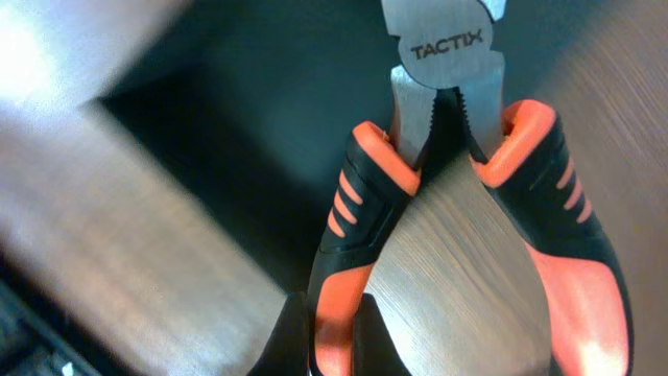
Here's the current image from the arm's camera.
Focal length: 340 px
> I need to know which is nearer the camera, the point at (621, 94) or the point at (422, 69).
the point at (422, 69)
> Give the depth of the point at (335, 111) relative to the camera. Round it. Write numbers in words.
twenty-nine centimetres
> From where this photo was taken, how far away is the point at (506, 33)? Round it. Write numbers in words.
twenty-eight centimetres
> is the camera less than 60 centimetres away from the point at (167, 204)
yes
